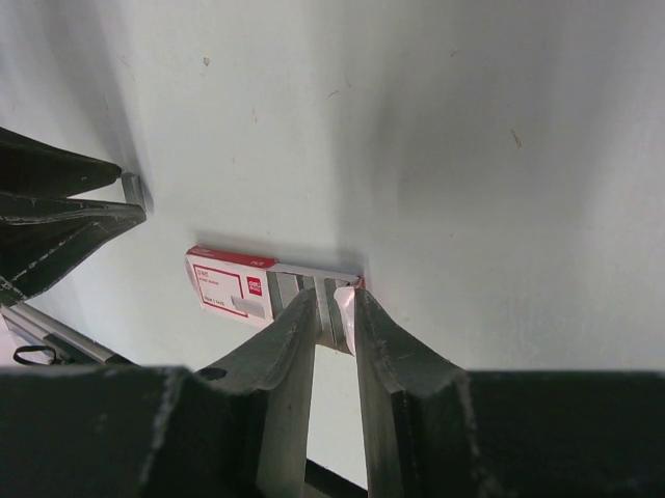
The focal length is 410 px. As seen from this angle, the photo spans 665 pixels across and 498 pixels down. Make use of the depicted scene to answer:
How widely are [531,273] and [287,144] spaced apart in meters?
0.112

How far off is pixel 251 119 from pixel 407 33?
0.273 feet

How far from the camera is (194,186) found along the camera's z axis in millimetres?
230

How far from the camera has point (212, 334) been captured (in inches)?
11.05

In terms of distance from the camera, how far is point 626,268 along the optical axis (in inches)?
4.76

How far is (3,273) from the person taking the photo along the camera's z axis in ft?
0.664

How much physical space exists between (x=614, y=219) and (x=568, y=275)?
23 millimetres

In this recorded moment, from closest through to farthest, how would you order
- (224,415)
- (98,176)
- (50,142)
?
(224,415), (98,176), (50,142)

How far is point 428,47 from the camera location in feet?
0.425

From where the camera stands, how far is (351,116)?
15.5cm

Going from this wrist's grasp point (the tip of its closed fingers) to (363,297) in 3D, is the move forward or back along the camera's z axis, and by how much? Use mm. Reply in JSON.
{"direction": "back", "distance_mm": 19}

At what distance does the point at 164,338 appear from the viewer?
0.332 metres

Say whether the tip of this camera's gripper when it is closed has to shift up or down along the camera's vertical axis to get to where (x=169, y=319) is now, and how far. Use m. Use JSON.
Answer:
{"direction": "down", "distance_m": 0.035}

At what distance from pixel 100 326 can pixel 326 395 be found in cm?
30.3

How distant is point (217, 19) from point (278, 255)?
0.111 metres

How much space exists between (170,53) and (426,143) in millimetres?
142

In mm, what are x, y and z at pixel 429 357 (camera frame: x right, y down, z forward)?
(19, 22, 84)

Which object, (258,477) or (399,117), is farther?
(399,117)

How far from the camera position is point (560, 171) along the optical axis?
121mm

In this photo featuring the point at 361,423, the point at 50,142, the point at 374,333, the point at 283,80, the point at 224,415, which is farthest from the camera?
the point at 50,142

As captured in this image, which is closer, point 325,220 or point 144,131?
point 325,220

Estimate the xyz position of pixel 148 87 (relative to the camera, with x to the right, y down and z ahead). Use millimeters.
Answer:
(-104, -90, 222)

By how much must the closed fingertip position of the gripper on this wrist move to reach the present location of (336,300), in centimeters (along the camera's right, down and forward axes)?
(0.1, 0.5, 3.4)

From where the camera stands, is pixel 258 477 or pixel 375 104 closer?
pixel 258 477

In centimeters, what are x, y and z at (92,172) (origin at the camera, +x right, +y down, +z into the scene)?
(-15.3, -4.9, 25.3)

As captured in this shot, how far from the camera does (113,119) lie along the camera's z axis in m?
0.254

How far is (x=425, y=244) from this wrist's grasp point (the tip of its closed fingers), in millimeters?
41
